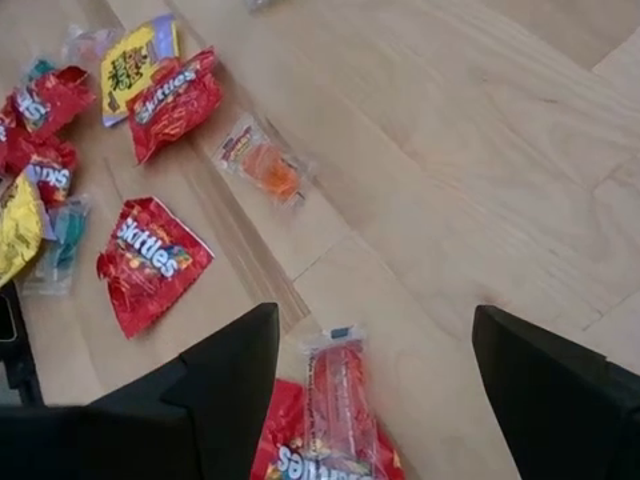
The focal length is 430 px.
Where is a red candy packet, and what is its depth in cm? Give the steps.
Pixel: (154, 260)
Edges: (110, 295), (178, 222)
Size in pixels = sqrt((178 - 110)^2 + (295 - 222)^2) = 100 px
Physical size ≈ 6.2 cm
Depth = focal length * physical size / size in pixels = 430 * 6.2 / 100 = 26.7 cm
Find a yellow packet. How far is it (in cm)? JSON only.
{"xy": [147, 46], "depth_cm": 33.8}
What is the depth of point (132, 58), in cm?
33.9
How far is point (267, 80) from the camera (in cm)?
29.3
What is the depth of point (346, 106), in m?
0.26
